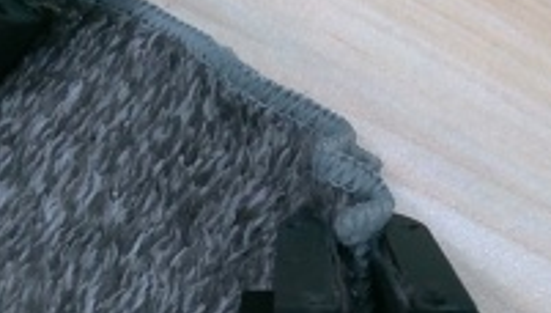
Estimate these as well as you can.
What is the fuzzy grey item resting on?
It is resting on a pale surface with a wood grain.
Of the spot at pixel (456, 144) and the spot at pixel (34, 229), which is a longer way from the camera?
The spot at pixel (456, 144)
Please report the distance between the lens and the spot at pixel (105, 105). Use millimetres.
About 102 mm
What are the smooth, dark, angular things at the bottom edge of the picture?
Gripper fingers
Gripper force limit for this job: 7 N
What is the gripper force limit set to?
7 N
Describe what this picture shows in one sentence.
A fuzzy dark grey cloth with a stitched edge lies on a pale wood-grain surface, with dark gripper fingers at its corner.
